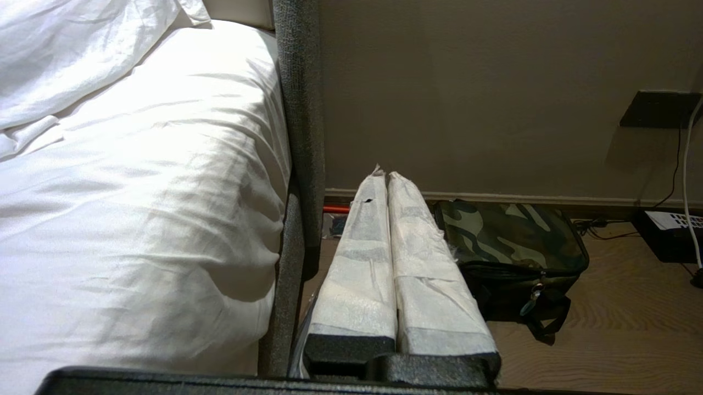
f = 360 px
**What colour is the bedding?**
The bedding is white.

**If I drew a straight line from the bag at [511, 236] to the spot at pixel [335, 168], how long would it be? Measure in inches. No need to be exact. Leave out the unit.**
19

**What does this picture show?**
It shows the side of a bed in a room, with two long wrapped objects and a camouflage bag on the floor near the wall.

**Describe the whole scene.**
On the left is a bed with pale bedding and a grey upholstered frame. Beside it are two long objects in whitish wrapping with dark ends, and next to them a camouflage-patterned bag sits on a wood-look floor against the wall. On the right, cables run near a dark box by the wall, and a dark edge shows at the bottom of the picture.

